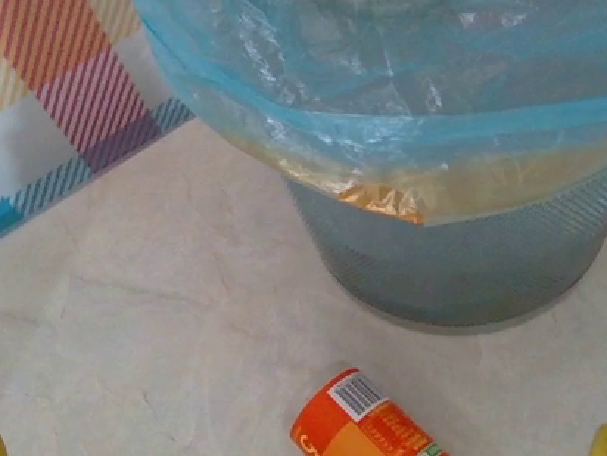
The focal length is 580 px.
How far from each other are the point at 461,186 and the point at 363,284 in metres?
0.193

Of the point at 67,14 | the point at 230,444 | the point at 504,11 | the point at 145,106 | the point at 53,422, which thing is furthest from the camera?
the point at 145,106

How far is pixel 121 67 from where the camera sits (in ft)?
1.874

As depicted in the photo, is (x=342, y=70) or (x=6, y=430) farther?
(x=6, y=430)

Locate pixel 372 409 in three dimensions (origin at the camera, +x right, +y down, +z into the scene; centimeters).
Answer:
(3.8, 10.0, 31.9)

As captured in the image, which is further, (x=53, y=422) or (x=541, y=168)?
(x=53, y=422)

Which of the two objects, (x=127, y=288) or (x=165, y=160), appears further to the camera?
(x=165, y=160)

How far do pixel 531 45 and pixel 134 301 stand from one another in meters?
0.377

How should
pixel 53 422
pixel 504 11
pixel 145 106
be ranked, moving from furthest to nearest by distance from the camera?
pixel 145 106
pixel 53 422
pixel 504 11

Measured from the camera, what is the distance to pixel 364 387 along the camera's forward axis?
13.07 inches

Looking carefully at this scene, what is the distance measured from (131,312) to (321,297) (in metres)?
0.155

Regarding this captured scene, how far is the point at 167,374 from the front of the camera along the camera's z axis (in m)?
0.423

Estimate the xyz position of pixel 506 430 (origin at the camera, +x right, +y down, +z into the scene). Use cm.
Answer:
(12.4, 12.4, 35.5)

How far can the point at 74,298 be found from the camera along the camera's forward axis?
1.575 feet

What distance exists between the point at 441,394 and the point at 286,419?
103mm

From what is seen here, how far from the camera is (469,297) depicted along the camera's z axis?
0.355m

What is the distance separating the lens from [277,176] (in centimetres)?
51.1

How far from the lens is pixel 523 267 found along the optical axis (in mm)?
329

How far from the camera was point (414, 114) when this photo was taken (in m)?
0.185

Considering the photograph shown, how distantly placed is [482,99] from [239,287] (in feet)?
1.000

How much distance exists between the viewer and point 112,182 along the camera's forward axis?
551 mm

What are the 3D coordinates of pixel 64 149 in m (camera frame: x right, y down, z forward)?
(-0.248, -0.081, 0.592)

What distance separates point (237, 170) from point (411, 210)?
1.092 ft
